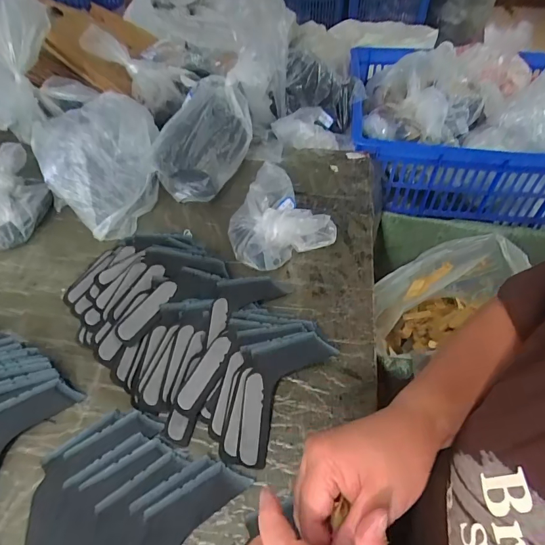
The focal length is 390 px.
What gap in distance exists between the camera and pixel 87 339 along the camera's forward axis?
0.444 meters

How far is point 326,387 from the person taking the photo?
0.418 m

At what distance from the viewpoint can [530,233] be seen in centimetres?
71.7

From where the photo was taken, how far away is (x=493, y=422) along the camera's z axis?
25.6cm

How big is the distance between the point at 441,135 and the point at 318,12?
2025mm

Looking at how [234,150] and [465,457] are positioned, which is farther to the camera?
[234,150]

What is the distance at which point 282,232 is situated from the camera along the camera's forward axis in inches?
20.40

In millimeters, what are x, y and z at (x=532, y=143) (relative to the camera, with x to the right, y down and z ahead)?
(469, -233, 708)

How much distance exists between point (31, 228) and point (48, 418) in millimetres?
313

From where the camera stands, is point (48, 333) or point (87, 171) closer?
point (48, 333)

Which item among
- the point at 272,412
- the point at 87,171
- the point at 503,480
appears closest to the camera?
the point at 503,480

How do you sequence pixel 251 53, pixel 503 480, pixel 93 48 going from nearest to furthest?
1. pixel 503 480
2. pixel 251 53
3. pixel 93 48

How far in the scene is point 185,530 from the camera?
1.097ft

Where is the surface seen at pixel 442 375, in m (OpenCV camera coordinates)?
(0.142, 0.087, 0.328)

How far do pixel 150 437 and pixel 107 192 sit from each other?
36.4 cm

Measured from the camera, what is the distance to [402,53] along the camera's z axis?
97.7 cm

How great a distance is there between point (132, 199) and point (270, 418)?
0.377 m

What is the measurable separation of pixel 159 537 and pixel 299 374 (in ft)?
0.635

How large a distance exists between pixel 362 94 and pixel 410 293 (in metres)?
0.420

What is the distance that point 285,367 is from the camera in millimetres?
421

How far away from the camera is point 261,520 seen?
24.0 centimetres

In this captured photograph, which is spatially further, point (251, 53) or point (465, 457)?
point (251, 53)

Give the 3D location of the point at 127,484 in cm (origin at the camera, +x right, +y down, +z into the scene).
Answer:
(-13.1, 19.2, 35.5)
